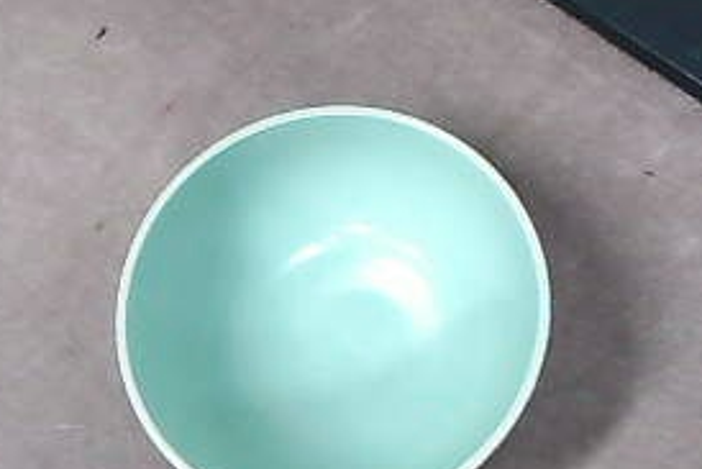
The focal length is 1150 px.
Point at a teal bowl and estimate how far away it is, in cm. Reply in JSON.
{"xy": [334, 303], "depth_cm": 37.3}
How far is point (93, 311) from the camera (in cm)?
39.9
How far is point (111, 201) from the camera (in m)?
0.410
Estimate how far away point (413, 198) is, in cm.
35.5
